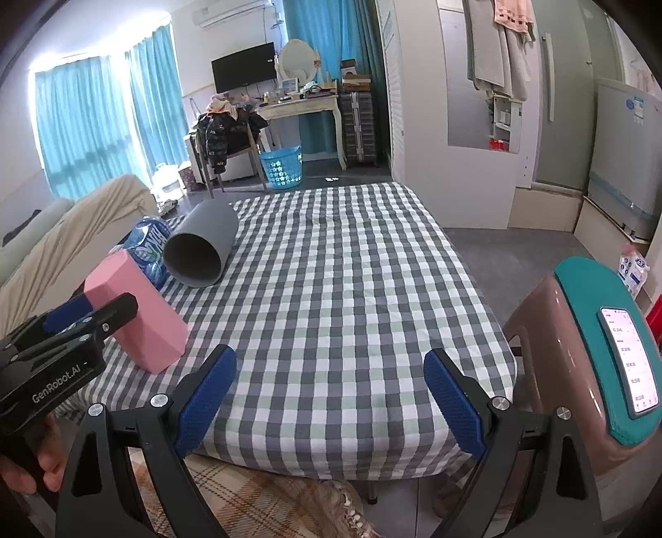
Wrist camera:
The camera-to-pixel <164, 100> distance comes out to 210.4 centimetres.
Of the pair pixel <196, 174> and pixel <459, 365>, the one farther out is pixel <196, 174>.
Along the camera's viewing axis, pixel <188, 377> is 7.8 centimetres out.
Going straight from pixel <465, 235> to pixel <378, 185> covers 95.2 centimetres.
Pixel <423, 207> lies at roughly 33.7 centimetres from the camera.
